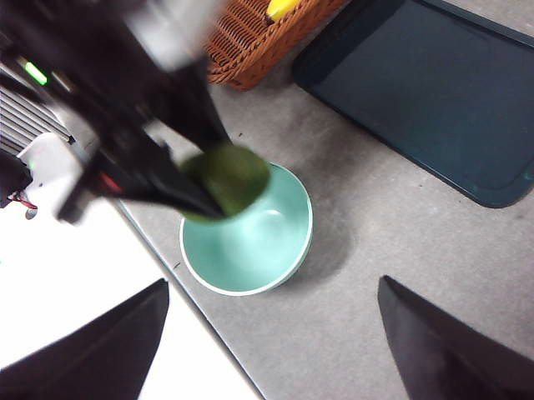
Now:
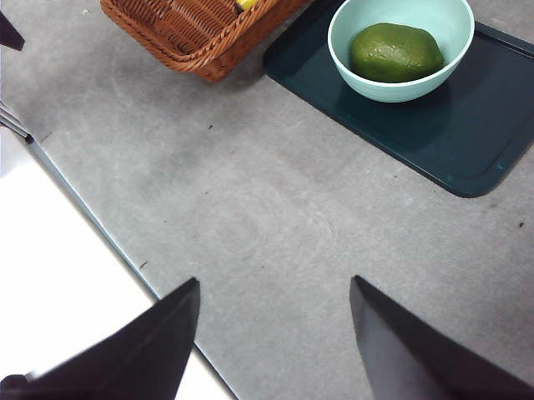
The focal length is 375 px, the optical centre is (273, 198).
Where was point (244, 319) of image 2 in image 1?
[270, 320]
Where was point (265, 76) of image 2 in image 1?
[293, 84]
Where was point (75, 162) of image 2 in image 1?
hidden
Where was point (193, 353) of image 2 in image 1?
[218, 348]
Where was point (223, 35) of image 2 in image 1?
[253, 47]
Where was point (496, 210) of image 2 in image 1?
[522, 221]
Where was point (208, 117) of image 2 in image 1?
[238, 125]
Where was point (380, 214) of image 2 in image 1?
[403, 223]
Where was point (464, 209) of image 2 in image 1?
[489, 220]
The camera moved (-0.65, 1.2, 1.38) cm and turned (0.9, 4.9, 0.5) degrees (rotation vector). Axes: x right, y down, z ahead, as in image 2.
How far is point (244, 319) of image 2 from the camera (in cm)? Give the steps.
Match in image 1: (270, 320)
Lens distortion: small
With the camera's turn undone = (270, 320) rotated by (-0.9, -4.9, -0.5) degrees = (239, 327)
Shift in y = 327 - 319 = 8 px, too small to triangulate
Estimated depth: about 31.8 cm
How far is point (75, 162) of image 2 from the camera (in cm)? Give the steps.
Match in image 1: hidden, so can't triangulate
Estimated depth: about 42.9 cm
